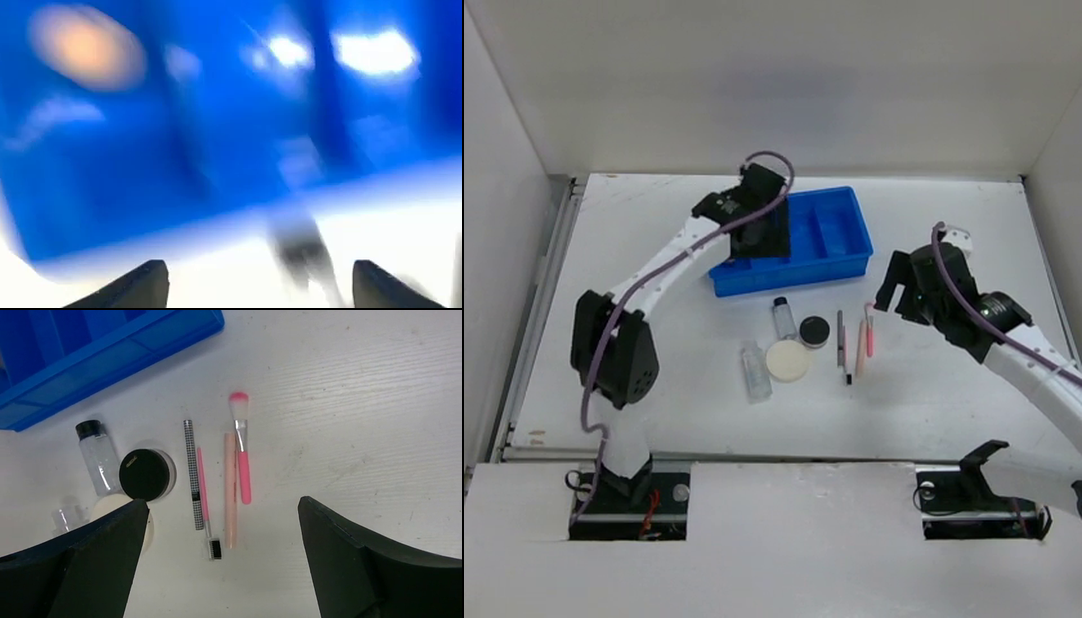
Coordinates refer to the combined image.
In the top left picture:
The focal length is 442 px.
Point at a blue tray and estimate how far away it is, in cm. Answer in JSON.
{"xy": [383, 113], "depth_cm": 28.6}
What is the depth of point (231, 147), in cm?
27.9
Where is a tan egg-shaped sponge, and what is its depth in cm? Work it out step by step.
Position in the image: (87, 45)
Edges: (69, 78), (108, 16)
Size in the image = √((108 − 69)² + (78 − 16)²) = 73 px
Actual size ≈ 4.2 cm
Distance = focal length × actual size ÷ size in the image = 442 × 4.2 ÷ 73 = 25.4 cm
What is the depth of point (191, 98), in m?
0.270
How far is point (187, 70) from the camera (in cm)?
26.6
